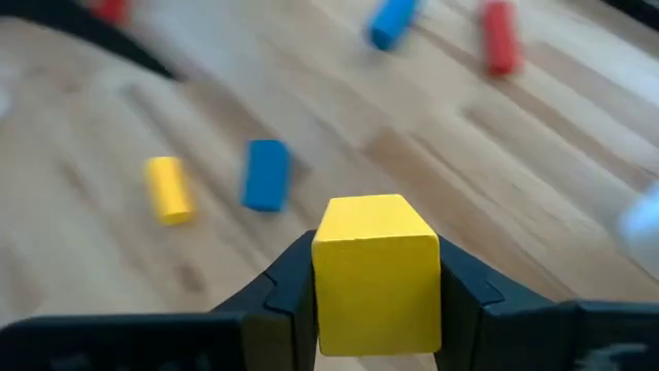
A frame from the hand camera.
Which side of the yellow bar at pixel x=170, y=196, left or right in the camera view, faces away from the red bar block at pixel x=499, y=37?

left

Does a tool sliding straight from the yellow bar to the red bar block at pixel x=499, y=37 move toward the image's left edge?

no

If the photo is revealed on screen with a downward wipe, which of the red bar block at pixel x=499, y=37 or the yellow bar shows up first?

the red bar block

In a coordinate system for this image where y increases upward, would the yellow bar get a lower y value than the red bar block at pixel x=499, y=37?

yes

